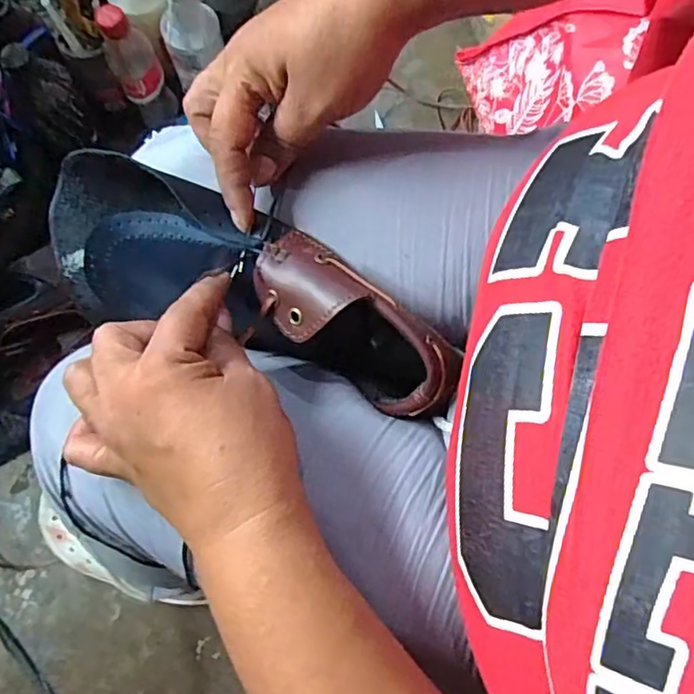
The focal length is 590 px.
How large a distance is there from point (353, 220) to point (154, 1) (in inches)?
21.12

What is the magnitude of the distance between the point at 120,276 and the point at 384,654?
0.23 m

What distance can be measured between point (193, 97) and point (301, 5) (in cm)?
7.5

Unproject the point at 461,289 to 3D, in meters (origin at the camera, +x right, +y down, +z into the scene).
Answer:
(0.062, -0.031, 0.319)

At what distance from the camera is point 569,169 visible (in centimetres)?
22.8

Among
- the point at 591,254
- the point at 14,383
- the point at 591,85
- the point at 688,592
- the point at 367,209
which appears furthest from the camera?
the point at 14,383

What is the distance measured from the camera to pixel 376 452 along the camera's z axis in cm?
30.3

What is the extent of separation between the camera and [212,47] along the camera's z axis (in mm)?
698

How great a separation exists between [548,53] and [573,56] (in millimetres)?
36

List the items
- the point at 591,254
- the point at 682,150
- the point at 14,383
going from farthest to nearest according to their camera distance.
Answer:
the point at 14,383 > the point at 591,254 > the point at 682,150

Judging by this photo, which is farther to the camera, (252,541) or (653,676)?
(252,541)

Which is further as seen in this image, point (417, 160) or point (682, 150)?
point (417, 160)

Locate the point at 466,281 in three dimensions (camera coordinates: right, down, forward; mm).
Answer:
(64, -35, 318)

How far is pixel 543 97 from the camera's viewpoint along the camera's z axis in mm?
502

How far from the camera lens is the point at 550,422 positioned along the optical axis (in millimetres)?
197

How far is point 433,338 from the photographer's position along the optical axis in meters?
0.29

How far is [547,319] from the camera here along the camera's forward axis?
20.6 cm

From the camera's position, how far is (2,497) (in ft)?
2.33

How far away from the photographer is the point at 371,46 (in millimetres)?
268

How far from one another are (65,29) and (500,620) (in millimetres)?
734

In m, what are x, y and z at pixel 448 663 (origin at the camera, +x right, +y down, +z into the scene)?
(0.048, 0.149, 0.280)

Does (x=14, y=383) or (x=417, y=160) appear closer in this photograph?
(x=417, y=160)
